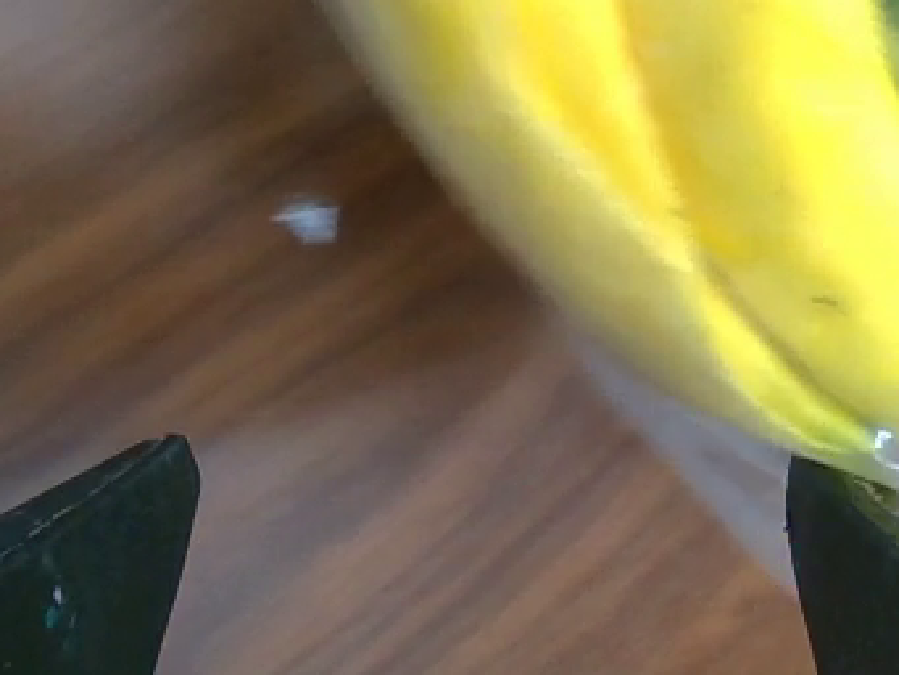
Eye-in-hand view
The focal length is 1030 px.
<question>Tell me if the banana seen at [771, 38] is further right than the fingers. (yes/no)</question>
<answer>Yes</answer>
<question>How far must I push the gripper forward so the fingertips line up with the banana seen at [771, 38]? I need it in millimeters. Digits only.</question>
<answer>7</answer>
